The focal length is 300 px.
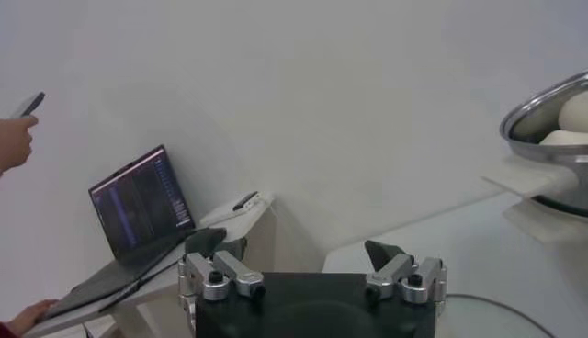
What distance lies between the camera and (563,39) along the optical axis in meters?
0.550

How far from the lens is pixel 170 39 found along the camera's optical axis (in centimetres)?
80.2

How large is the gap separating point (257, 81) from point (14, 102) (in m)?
0.938

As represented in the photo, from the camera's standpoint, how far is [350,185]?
0.742m

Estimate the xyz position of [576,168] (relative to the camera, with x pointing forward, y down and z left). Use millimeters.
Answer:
(268, -5, -252)

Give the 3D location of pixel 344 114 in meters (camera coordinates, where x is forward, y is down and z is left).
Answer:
(0.705, -0.139, -0.116)

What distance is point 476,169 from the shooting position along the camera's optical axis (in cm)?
64.6

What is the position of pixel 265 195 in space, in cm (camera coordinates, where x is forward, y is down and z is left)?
(81.7, 5.7, 7.8)

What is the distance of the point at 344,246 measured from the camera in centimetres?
78.0

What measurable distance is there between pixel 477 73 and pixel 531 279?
0.395 m

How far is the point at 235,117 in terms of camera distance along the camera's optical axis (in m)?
0.799

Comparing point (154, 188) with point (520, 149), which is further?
point (154, 188)

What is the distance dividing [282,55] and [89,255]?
1035 mm

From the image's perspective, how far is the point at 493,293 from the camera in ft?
1.413

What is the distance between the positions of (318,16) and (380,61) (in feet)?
0.556

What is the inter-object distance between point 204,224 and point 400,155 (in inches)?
21.11

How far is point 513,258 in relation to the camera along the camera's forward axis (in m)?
0.468

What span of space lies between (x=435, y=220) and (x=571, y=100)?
1.121 feet

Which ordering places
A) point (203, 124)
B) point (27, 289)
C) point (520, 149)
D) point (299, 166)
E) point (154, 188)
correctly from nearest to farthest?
point (520, 149)
point (299, 166)
point (203, 124)
point (154, 188)
point (27, 289)

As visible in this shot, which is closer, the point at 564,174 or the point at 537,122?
the point at 564,174

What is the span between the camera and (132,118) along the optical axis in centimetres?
90.9

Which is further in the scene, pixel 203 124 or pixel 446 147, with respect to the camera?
pixel 203 124

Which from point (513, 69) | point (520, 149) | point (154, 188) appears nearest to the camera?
point (520, 149)
